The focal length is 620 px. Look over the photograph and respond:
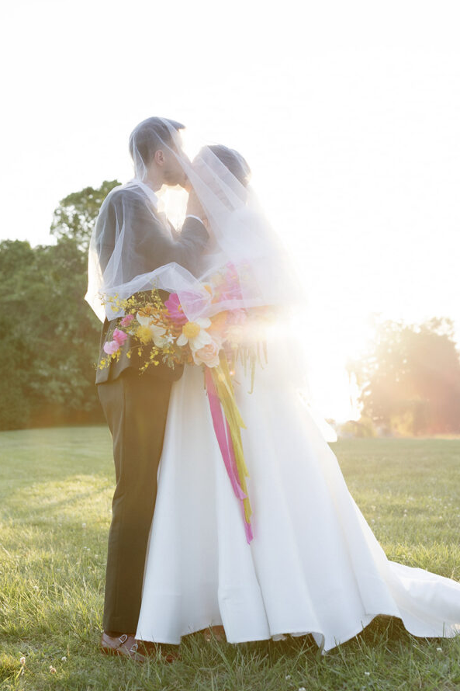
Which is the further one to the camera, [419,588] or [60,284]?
[60,284]

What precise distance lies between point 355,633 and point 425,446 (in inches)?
566

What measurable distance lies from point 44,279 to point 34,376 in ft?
13.5

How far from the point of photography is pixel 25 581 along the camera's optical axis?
4.10 meters

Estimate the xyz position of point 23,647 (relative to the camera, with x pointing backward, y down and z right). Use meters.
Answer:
(-3.14, 1.51, -1.03)

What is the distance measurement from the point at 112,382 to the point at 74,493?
6.13 meters

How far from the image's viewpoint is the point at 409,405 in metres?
37.9

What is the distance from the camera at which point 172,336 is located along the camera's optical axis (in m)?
3.00

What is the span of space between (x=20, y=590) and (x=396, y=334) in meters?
41.0

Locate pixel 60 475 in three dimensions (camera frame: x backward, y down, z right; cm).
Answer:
(-1109, 230, -300)

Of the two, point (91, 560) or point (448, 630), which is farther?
point (91, 560)

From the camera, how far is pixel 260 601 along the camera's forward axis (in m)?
2.88

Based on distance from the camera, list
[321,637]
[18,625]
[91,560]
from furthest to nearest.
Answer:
[91,560]
[18,625]
[321,637]

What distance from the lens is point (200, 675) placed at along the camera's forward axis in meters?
2.79

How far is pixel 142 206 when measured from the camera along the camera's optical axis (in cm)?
310

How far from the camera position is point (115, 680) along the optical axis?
8.99 feet

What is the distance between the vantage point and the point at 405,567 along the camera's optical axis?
3.49 meters

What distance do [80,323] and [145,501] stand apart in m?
23.0

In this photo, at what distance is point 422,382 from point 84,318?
26096 millimetres

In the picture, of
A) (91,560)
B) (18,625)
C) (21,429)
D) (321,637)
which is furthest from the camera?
(21,429)

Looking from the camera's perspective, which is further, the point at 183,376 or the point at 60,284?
the point at 60,284

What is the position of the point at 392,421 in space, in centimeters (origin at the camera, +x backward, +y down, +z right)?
(-3748, 455, 967)

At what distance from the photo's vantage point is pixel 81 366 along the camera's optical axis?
84.8 feet
